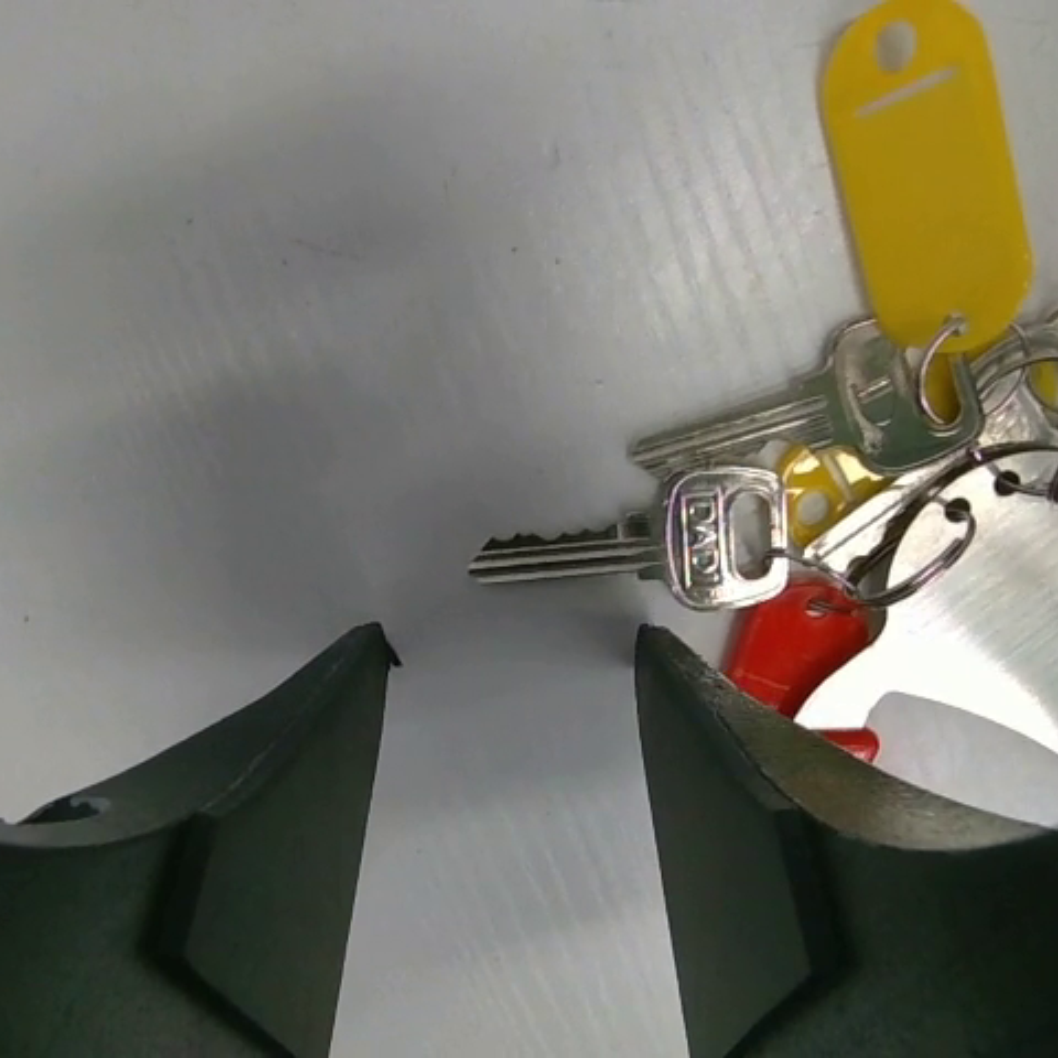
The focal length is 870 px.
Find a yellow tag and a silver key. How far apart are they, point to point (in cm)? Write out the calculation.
Yellow tag: at (915, 126), depth: about 11.8 cm
Silver key: at (684, 545), depth: about 13.5 cm
Offset across the image: about 6.4 cm
Depth offset = 13.5 - 11.8 = 1.7 cm
Straight-line distance = sqrt(offset across the image^2 + depth offset^2) = sqrt(6.4^2 + 1.7^2) = 6.6 cm
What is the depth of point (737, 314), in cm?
12.7
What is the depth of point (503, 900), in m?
0.163
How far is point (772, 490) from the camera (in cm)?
13.4
